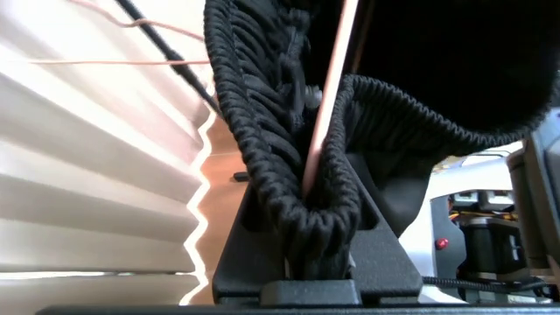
<question>Range to the point at (x=433, y=196)?</question>
<answer>about 89.0 cm</answer>
<question>How far away does the point at (x=443, y=257) sit from the point where this was shot?</question>
<answer>about 83.8 cm</answer>
<question>What's the depth to the point at (x=503, y=211)?</question>
<answer>about 84.3 cm</answer>
